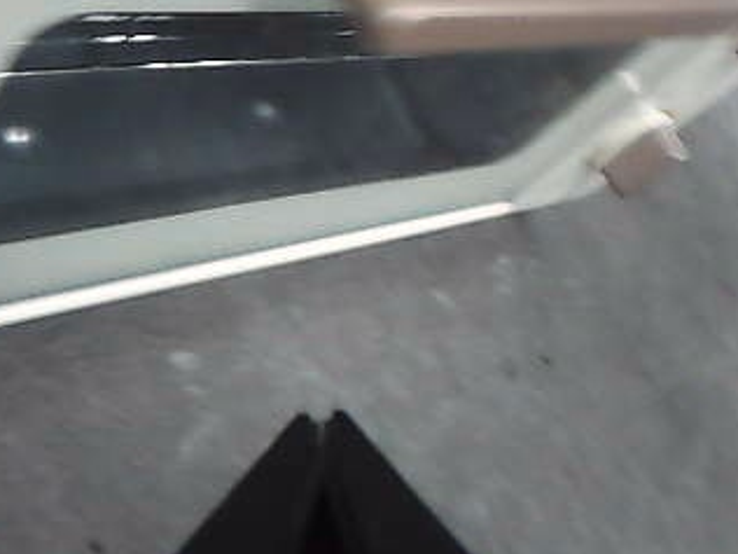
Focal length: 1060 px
real distance point <484, 293> to point <302, 466>: 14.0 inches
farther from viewpoint point <265, 342> vs point <71, 26>: point <265, 342>
greater camera distance (point <484, 293>, point <482, 5>): point <484, 293>
